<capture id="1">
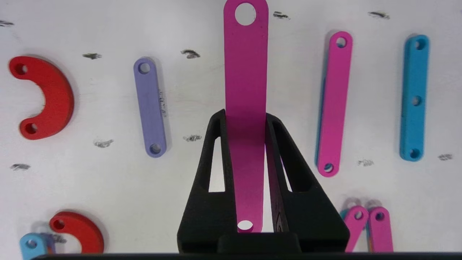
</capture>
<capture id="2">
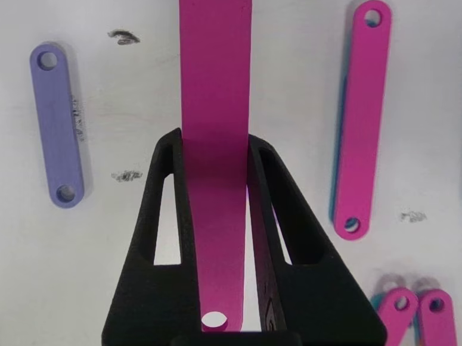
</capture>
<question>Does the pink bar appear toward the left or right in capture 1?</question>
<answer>right</answer>
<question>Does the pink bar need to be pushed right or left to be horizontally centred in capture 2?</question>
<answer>left</answer>
